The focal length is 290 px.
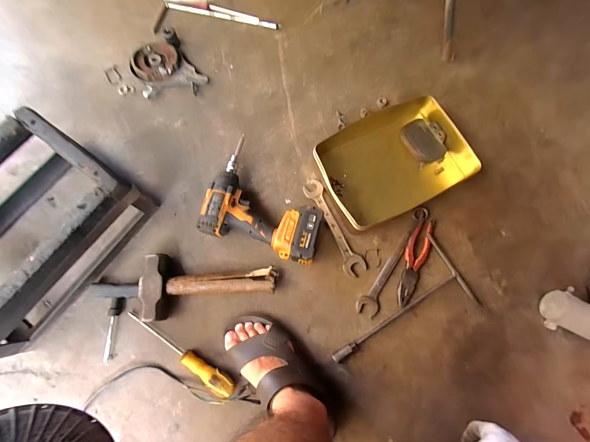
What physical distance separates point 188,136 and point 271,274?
1.263 ft

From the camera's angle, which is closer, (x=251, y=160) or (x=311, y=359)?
(x=311, y=359)

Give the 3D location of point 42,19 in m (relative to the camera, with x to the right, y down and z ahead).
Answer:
(-0.687, -0.548, 0.784)

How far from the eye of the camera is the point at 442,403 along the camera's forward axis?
1.774 feet

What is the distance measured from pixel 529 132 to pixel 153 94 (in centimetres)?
91.4

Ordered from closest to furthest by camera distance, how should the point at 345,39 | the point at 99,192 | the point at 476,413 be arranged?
the point at 99,192 → the point at 476,413 → the point at 345,39

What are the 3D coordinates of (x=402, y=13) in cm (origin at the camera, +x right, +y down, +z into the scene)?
(29.5, -56.9, 79.1)

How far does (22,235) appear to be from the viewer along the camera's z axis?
0.60 meters

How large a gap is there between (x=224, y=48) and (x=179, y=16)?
0.15 metres

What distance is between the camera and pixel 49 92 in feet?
2.31

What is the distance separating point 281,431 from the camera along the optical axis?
0.23 metres

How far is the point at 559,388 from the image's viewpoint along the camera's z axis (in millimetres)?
558

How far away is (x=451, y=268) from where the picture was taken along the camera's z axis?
592 mm

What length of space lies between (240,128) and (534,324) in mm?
755

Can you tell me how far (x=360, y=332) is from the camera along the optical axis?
567 millimetres

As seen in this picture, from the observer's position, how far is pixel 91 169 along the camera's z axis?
488 mm

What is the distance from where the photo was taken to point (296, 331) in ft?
1.85

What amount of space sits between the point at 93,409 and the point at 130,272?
24.6cm

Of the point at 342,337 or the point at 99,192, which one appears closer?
the point at 99,192

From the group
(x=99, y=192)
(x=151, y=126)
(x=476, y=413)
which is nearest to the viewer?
(x=99, y=192)

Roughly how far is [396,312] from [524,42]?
80.2cm

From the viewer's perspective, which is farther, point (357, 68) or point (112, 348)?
point (357, 68)

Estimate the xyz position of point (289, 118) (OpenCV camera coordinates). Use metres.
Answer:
(-0.014, -0.248, 0.692)
